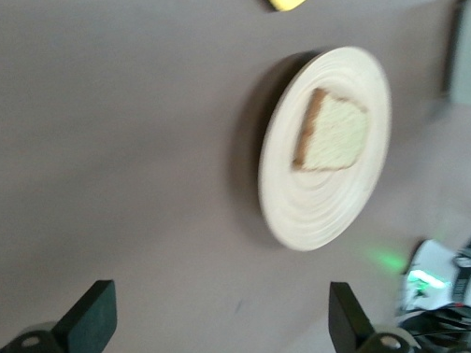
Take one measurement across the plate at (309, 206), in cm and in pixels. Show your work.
Actual span ≈ 29.5 cm
Opposite edges: (291, 248), (358, 48)
Apparent span = √((358 − 291)² + (248 − 48)²) = 211 px
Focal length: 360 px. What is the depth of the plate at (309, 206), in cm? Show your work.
Depth = focal length × actual span / apparent span = 360 × 29.5 / 211 = 50.3 cm
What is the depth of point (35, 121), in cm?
29.4
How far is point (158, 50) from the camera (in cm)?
35.2
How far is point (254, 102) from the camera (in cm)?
45.6
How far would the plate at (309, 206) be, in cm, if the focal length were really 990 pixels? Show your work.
Depth = focal length × actual span / apparent span = 990 × 29.5 / 211 = 138.4 cm
